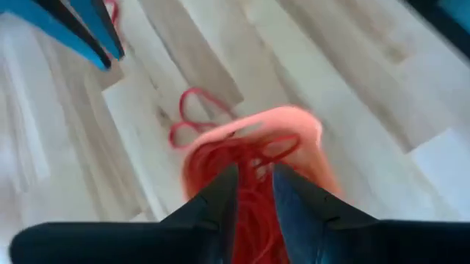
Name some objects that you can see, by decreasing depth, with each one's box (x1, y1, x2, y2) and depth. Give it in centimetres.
1. pink plastic container: [187, 106, 343, 199], 20.6 cm
2. red string: [169, 88, 301, 264], 19.2 cm

